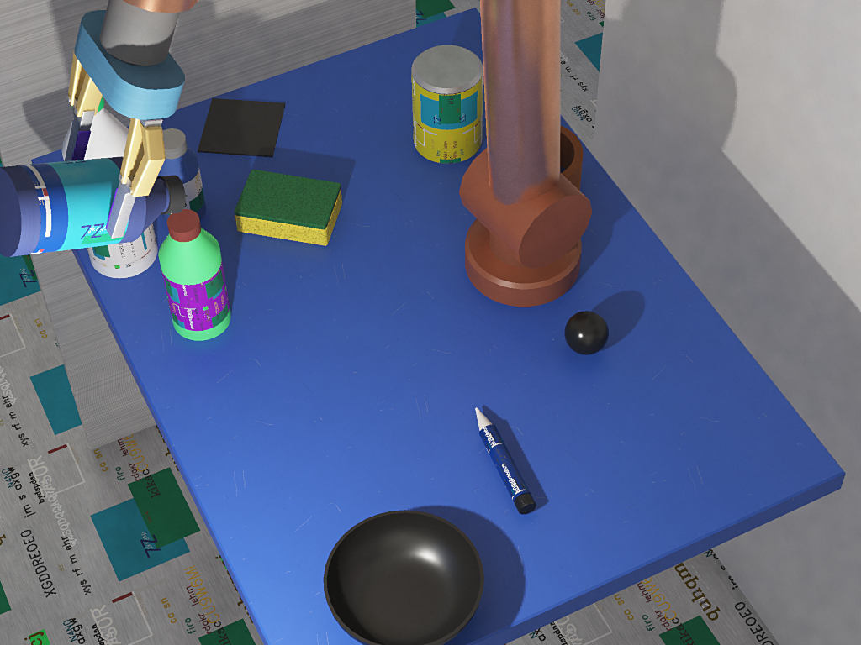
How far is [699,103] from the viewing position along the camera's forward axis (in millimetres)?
1913

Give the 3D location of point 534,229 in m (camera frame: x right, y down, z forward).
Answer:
(0.098, -0.087, 1.551)

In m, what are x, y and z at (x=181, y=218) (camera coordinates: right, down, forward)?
(-0.231, -0.096, 1.527)

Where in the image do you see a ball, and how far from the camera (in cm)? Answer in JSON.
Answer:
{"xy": [586, 332], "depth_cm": 156.9}

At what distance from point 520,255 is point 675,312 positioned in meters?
0.178

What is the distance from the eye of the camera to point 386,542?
1452 millimetres

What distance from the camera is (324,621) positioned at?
1.422 metres

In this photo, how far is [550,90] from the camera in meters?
1.445

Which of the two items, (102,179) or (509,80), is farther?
(509,80)

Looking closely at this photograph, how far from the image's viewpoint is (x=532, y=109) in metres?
1.453

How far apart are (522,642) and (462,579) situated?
88.6 centimetres

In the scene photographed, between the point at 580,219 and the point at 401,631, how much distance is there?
1.444 ft

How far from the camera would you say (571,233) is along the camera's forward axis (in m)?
1.596

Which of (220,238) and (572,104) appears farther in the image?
(572,104)

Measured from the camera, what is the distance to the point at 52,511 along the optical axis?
7.958 feet

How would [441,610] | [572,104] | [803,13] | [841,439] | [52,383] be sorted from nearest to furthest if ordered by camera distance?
[441,610] → [803,13] → [841,439] → [52,383] → [572,104]

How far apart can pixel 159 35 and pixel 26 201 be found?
0.159m

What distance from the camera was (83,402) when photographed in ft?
7.894

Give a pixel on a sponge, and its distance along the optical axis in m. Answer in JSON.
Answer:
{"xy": [288, 207], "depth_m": 1.686}
